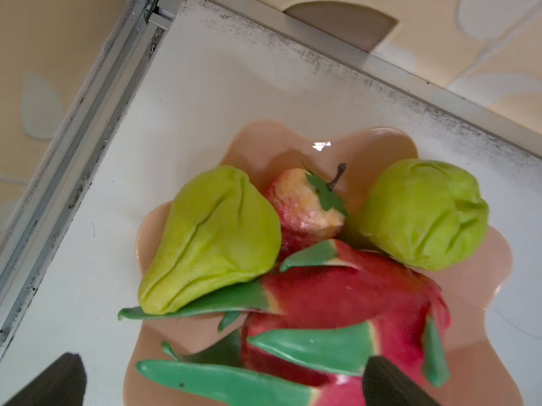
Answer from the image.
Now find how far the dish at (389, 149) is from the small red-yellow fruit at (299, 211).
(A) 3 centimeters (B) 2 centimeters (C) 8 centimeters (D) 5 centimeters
(C) 8 centimeters
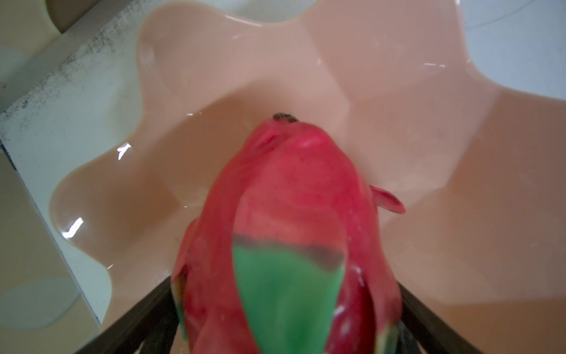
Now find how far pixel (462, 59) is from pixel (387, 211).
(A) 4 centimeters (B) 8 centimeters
(B) 8 centimeters
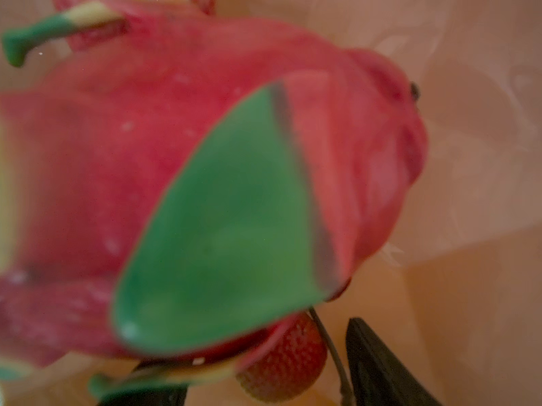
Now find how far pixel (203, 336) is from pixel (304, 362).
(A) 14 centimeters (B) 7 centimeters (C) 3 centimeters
(C) 3 centimeters
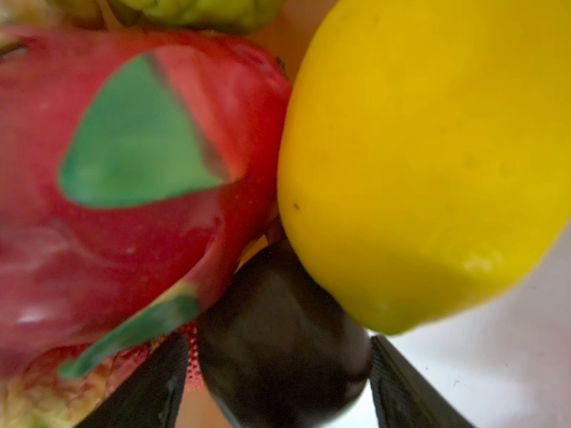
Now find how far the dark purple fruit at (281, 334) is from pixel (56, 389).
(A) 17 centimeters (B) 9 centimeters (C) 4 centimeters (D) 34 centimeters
(B) 9 centimeters
